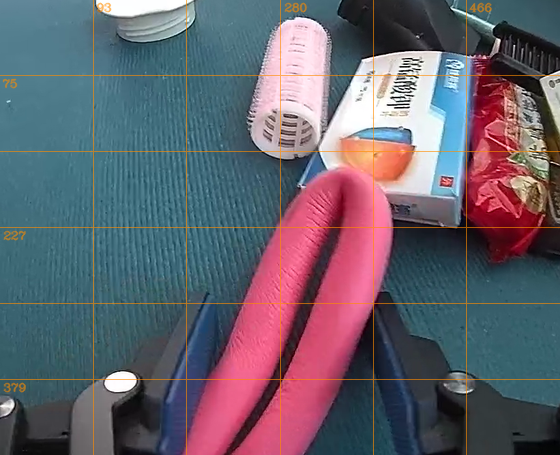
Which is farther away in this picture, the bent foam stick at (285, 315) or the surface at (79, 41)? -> The surface at (79, 41)
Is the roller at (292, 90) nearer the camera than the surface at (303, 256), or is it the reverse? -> The surface at (303, 256)
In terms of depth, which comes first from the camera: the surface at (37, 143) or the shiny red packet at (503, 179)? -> The shiny red packet at (503, 179)
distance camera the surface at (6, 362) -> 11.5 centimetres
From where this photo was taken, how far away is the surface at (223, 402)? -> 10.0 centimetres
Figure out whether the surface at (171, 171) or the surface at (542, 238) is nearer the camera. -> The surface at (542, 238)
